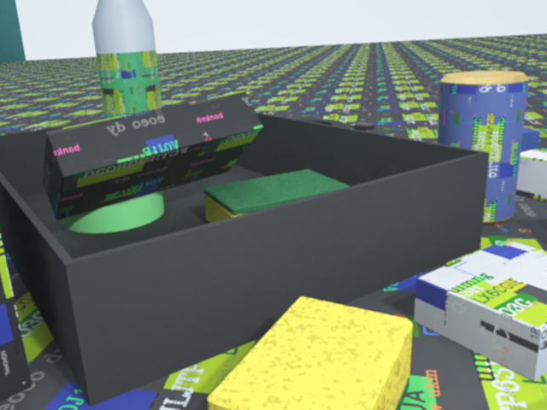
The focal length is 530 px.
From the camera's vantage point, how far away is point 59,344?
291mm

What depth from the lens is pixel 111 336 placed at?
0.806ft

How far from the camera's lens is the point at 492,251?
33.6cm

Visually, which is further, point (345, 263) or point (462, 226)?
point (462, 226)

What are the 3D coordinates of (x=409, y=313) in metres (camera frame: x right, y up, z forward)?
(0.082, -0.065, 0.324)

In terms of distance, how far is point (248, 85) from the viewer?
65.36 inches

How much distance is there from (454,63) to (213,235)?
2.011m

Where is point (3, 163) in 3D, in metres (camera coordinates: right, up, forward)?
(-0.295, 0.045, 0.558)

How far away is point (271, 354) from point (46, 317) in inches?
6.44

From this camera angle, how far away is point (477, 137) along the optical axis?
0.431 metres

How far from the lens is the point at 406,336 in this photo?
0.237 metres

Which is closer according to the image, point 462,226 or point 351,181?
point 462,226

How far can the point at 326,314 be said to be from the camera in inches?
9.96

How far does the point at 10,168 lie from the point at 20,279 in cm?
22.8

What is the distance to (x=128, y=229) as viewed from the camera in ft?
1.536

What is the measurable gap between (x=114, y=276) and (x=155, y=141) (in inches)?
7.13

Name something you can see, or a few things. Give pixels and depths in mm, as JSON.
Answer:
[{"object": "can", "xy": [487, 127], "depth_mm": 427}, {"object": "box", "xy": [514, 306], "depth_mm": 272}]
